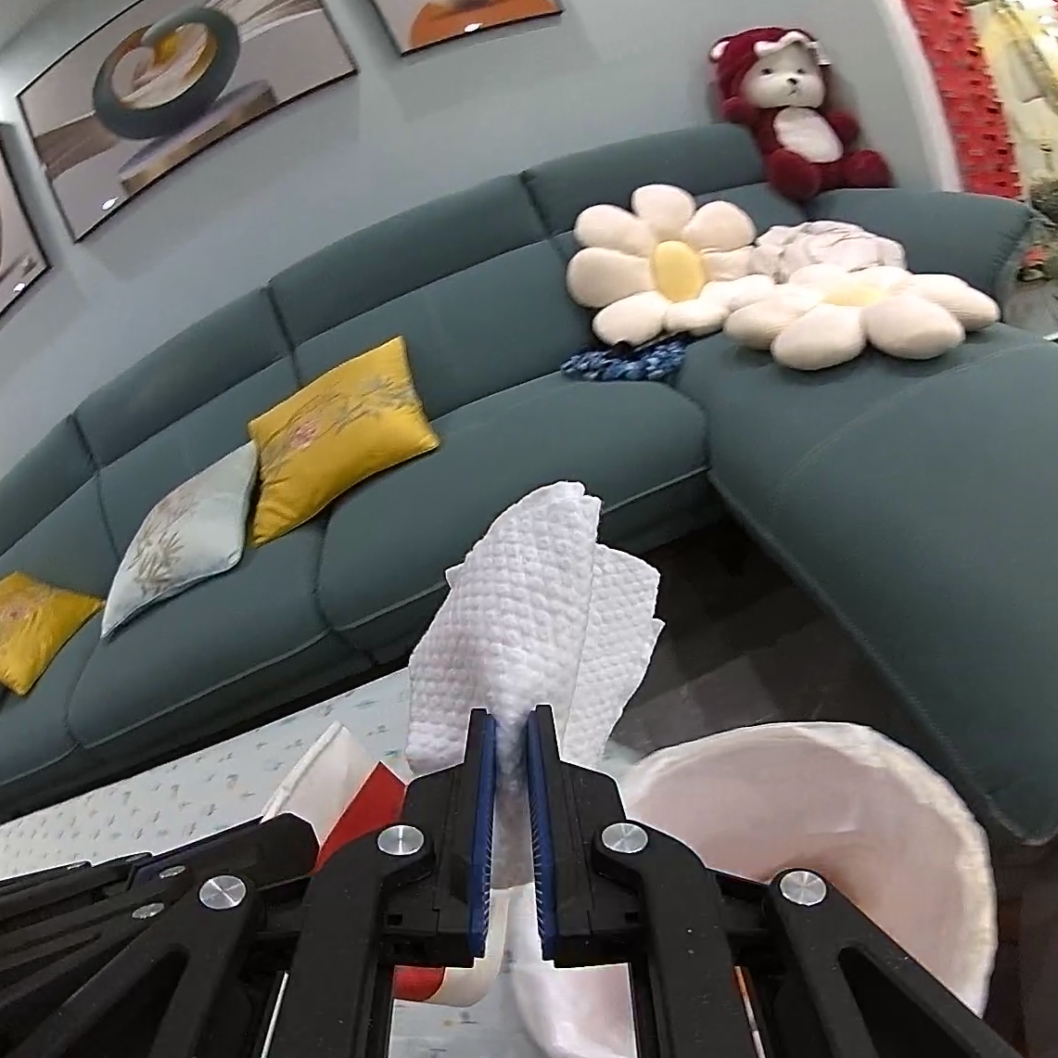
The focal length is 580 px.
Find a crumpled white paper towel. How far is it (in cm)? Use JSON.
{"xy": [537, 593], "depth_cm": 12.9}
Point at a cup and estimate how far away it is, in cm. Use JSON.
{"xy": [324, 780], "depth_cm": 15.8}
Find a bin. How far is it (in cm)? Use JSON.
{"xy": [834, 826], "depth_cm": 32.7}
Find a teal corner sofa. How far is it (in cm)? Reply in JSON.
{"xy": [973, 538], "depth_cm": 42.2}
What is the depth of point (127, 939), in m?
0.063
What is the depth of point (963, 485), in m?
0.466
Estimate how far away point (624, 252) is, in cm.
116.1
